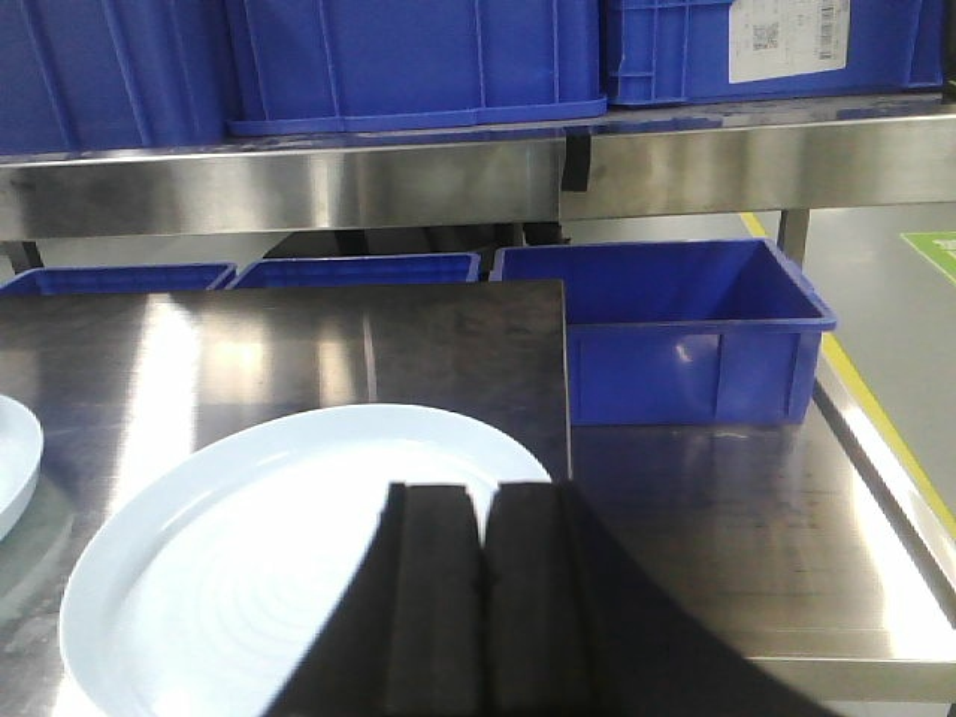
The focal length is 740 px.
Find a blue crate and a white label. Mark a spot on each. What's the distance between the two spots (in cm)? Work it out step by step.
Blue crate: at (657, 61), depth ≈ 66.9 cm
White label: at (781, 38), depth ≈ 65.7 cm
Gap in the image plane ≈ 10.7 cm
Depth gap = 66.9 − 65.7 = 1.2 cm
Straight-line distance = √(gap in the image plane² + depth gap²) = √(10.7² + 1.2²) = 10.8 cm
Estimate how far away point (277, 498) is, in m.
0.338
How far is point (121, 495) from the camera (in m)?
0.357
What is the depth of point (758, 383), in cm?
104.7
